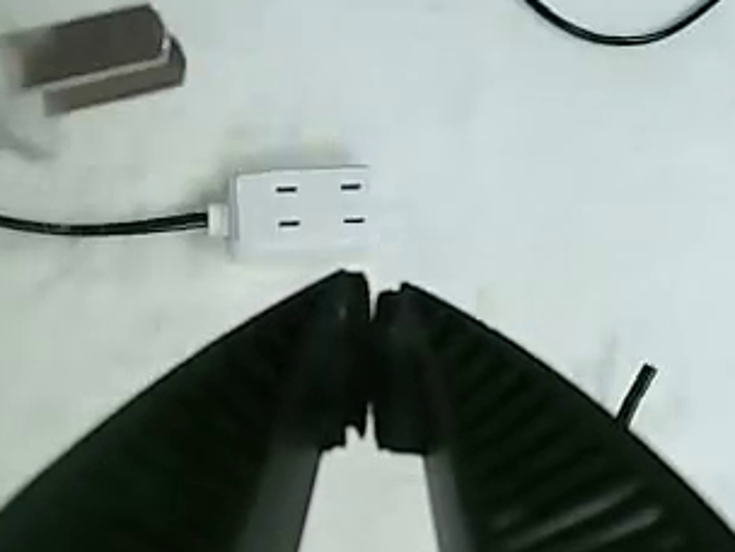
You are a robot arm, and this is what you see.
further back: the spot at pixel (728,47) or the white outlet socket located at (303,209): spot at pixel (728,47)
the spot at pixel (8,274) depth estimate (millimetres): 368
the spot at pixel (177,439) distance from viewpoint (millimetres): 104
farther object (the spot at pixel (562,216) | the spot at pixel (175,417)): spot at pixel (562,216)
depth reading for the spot at pixel (259,110) (millimetres): 407
estimated depth of the spot at pixel (170,117) (millimetres): 397
